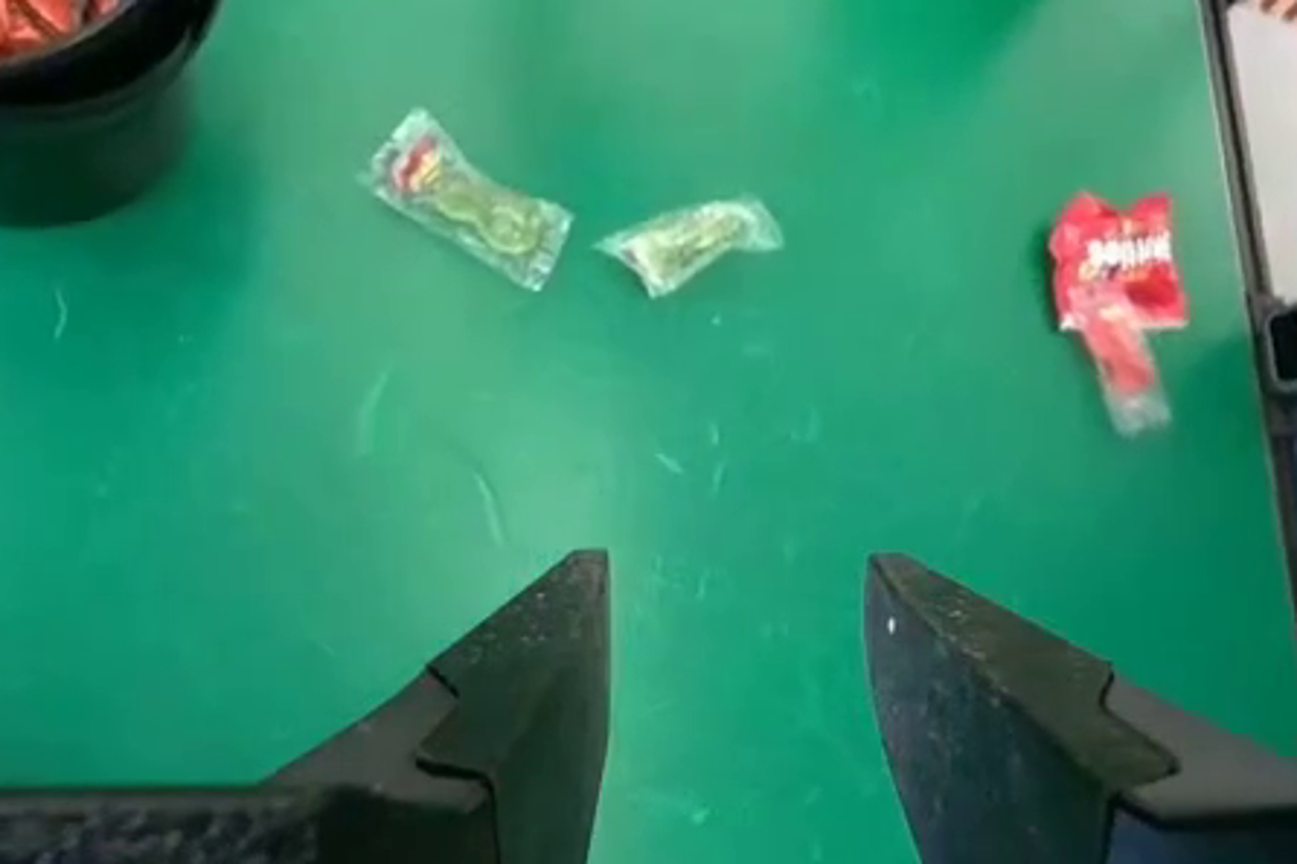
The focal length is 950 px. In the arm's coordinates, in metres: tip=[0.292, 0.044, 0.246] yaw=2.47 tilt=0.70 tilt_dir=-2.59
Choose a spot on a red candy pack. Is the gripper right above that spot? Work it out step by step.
Red candy pack: at (1109, 245)
Spot straight below the gripper: (497, 681)
Error right in the picture ≈ 0.288 m
Error up in the picture ≈ 0.211 m
Picture right, in the arm's axes = (cos(yaw), sin(yaw)) = (cos(2.47), sin(2.47)) = (-0.783, 0.622)
Picture up, in the arm's axes = (-sin(yaw), cos(yaw)) = (-0.622, -0.783)
Move = error right × picture right + error up × picture up = 0.288 × (-0.783, 0.622) + 0.211 × (-0.622, -0.783) = (-0.357, 0.014) m
New position = tip + move = (0.292, 0.044) + (-0.357, 0.014) = (-0.065, 0.058) m
Length of the move = √((-0.357)² + 0.014²) = 0.357 m
Lined up (within 0.02 m)? 0.357 ≥ 0.02, so no
